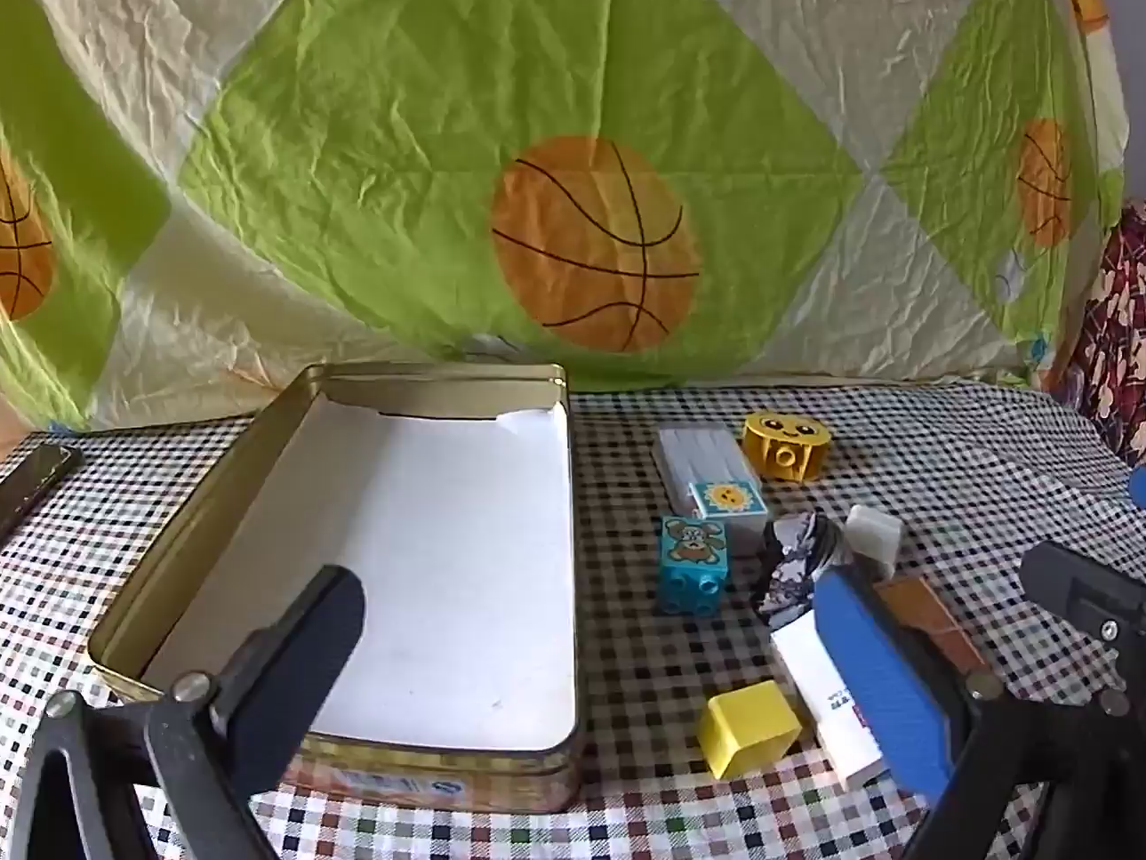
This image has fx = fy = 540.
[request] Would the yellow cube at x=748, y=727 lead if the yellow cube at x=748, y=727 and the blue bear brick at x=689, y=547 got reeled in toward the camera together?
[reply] Yes.
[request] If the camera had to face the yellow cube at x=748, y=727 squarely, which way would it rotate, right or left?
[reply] Right.
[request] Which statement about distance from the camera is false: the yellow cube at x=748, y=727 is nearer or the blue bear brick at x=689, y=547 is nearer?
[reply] The blue bear brick is nearer.
